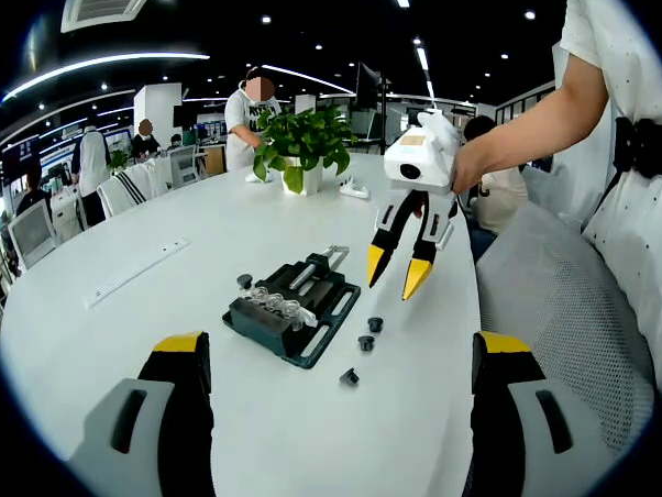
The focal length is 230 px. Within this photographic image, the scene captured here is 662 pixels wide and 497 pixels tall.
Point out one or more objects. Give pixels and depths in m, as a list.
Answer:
- vise [290, 305]: 0.239 m
- stoppers [364, 342]: 0.240 m

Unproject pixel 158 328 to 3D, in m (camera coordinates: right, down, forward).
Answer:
(-0.238, 0.113, 0.243)

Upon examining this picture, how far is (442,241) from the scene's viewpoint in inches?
9.28

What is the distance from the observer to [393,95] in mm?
4692

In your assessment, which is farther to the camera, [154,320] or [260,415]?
[154,320]

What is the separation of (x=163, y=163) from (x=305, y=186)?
763mm

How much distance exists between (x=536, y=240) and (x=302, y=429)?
0.381 meters

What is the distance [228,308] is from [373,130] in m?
1.864

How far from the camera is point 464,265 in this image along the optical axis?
388 millimetres

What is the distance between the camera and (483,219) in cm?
101.6

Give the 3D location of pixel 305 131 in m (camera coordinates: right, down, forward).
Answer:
(-0.079, -0.351, 0.633)

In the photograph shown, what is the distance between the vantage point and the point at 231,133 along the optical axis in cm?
128.6

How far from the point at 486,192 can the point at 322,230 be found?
0.915 metres

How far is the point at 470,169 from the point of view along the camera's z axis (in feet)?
0.799

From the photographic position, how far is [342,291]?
0.325 metres

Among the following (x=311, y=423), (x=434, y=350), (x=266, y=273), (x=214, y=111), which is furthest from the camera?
(x=214, y=111)

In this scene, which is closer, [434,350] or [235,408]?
[235,408]

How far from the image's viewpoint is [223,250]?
0.433 metres
